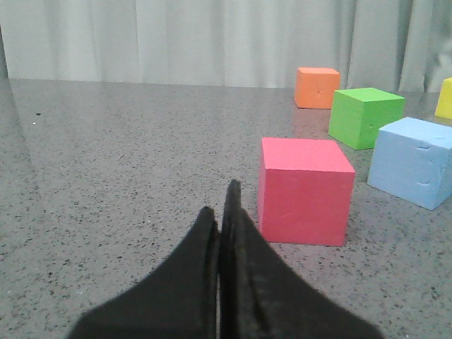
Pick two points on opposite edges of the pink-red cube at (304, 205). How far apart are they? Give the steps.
Physical size ≈ 8.2 cm
Edges: (302, 243), (309, 139)
Size in the image = √((309 − 302)² + (243 − 139)²) = 104 px
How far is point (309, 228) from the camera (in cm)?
24.9
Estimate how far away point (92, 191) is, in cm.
31.8
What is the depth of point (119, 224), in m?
0.27
